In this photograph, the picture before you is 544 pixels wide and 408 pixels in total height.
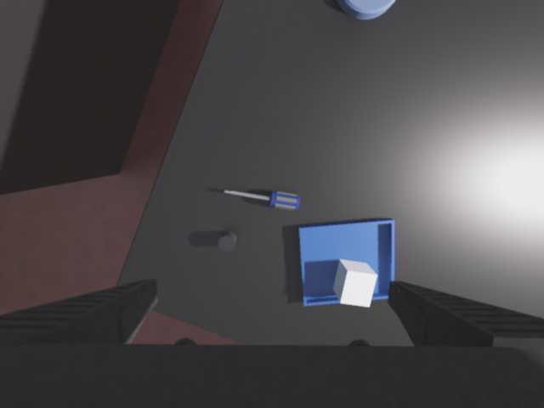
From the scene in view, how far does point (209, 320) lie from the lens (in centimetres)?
46.9

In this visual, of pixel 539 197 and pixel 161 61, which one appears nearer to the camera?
pixel 539 197

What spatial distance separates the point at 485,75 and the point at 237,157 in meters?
0.383

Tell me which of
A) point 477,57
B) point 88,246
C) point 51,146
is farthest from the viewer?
point 88,246

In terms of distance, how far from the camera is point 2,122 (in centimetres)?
54.9

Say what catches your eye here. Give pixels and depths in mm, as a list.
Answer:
- block (354, 283): 415 mm
- screwdriver (274, 199): 410 mm
- tray (348, 246): 450 mm

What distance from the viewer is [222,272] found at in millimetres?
454

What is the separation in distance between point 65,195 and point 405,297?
137.1 cm

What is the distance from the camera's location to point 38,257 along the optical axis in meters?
1.186

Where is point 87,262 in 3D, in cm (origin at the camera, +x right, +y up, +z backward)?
(-78.5, -24.8, -119.8)

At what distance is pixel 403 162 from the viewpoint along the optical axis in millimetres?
430

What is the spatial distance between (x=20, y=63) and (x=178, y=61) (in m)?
0.605

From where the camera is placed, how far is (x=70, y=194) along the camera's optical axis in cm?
114.0

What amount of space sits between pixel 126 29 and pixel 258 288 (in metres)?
0.813

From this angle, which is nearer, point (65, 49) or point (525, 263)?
point (525, 263)

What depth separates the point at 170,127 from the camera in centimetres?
110.5

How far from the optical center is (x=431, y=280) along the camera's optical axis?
0.471 m

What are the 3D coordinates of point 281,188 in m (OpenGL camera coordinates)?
(0.015, 0.024, -0.431)
